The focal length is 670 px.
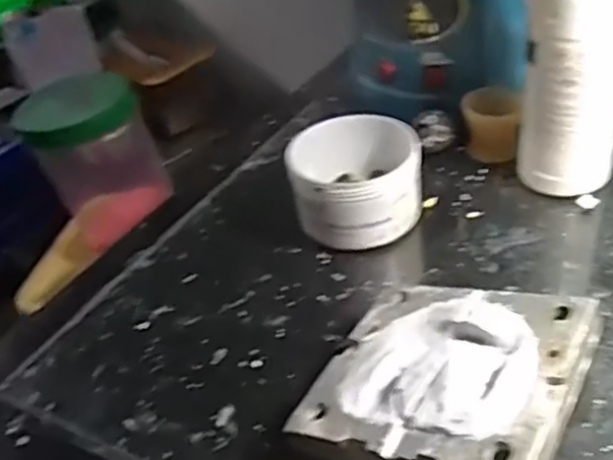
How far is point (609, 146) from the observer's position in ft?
1.55

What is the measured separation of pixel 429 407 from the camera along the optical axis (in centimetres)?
30.4

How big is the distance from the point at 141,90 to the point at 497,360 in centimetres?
79.2

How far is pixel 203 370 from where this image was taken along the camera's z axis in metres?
0.42

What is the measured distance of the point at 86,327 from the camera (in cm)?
46.8

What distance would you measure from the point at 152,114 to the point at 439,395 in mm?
795

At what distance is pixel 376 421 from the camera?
12.34 inches

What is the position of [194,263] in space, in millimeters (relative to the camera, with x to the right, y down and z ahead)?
(-81, 25, 507)

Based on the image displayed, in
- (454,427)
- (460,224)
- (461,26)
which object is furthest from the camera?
(461,26)

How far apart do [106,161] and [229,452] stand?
0.59 metres

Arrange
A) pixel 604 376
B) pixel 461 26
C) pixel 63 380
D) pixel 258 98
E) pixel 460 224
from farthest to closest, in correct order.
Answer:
1. pixel 258 98
2. pixel 461 26
3. pixel 460 224
4. pixel 63 380
5. pixel 604 376

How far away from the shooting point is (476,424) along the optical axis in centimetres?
28.7

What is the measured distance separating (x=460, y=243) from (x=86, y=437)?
269mm

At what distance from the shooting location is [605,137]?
1.536 ft

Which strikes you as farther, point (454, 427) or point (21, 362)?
point (21, 362)

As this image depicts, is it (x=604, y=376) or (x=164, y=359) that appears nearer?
(x=604, y=376)

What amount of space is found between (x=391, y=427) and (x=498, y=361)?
2.40 inches

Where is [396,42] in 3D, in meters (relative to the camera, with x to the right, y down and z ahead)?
(0.077, -0.161, 0.572)

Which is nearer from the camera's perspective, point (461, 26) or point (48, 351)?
point (48, 351)

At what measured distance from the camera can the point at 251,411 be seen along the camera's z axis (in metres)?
0.39

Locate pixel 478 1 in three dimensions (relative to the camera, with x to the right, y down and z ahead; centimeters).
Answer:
(13.8, -18.3, 52.7)

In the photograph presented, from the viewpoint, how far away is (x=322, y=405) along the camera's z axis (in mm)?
339

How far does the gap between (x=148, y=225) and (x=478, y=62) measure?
0.988 ft
